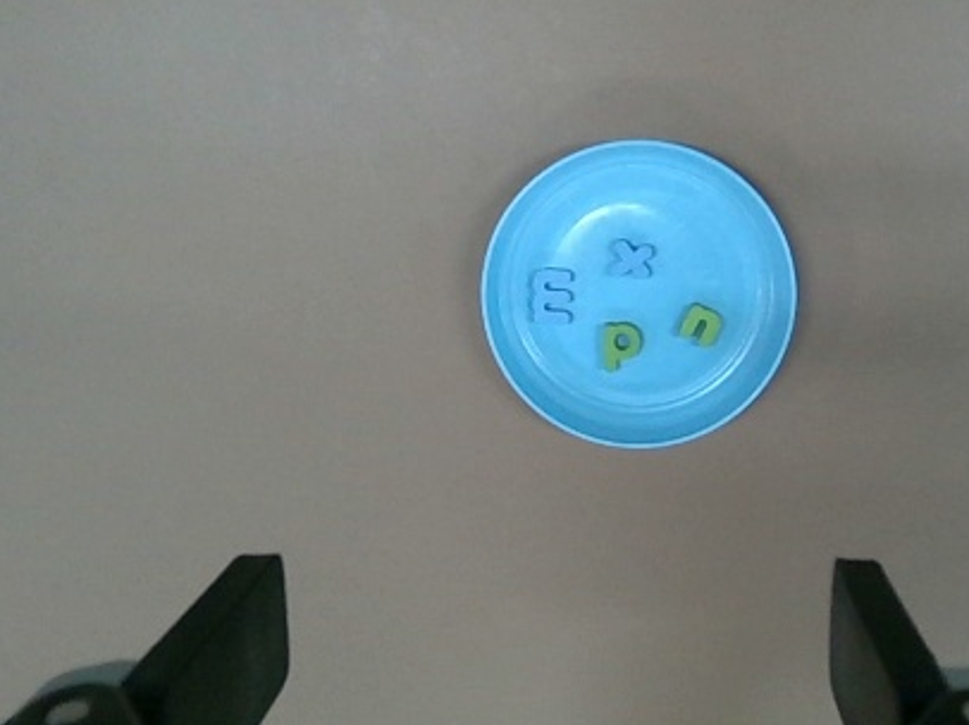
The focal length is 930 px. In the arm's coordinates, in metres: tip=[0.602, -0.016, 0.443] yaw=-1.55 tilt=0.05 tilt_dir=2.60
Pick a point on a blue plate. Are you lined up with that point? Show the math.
Blue plate: pixel (638, 275)
Spot straight below the gripper: (617, 271)
Offset right in the image ≈ 0.013 m
Offset up in the image ≈ -0.003 m
Image right, in the arm's axes = (cos(yaw), sin(yaw)) = (cos(-1.55), sin(-1.55)) = (0.021, -1.000)
Image up, in the arm's axes = (-sin(yaw), cos(yaw)) = (1.000, 0.021)
Move = offset right * image right + offset up * image up = 0.013 * (0.021, -1.000) + (-0.003) * (1.000, 0.021) = (-0.003, -0.013) m
New position = tip + move = (0.602, -0.016) + (-0.003, -0.013) = (0.599, -0.029) m
Distance to move = sqrt((-0.003)^2 + (-0.013)^2) = 0.013 m
Lined up (within 0.02 m)? 0.013 < 0.02, so yes
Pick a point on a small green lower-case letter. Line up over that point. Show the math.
Small green lower-case letter: pixel (621, 337)
Spot straight below the gripper: (617, 271)
Offset right in the image ≈ 0.001 m
Offset up in the image ≈ -0.044 m
Image right, in the arm's axes = (cos(yaw), sin(yaw)) = (cos(-1.55), sin(-1.55)) = (0.021, -1.000)
Image up, in the arm's axes = (-sin(yaw), cos(yaw)) = (1.000, 0.021)
Move = offset right * image right + offset up * image up = 0.001 * (0.021, -1.000) + (-0.044) * (1.000, 0.021) = (-0.044, -0.002) m
New position = tip + move = (0.602, -0.016) + (-0.044, -0.002) = (0.558, -0.018) m
Distance to move = sqrt((-0.044)^2 + (-0.002)^2) = 0.044 m
Lined up already (within 0.02 m)? 0.044 >= 0.02, so no
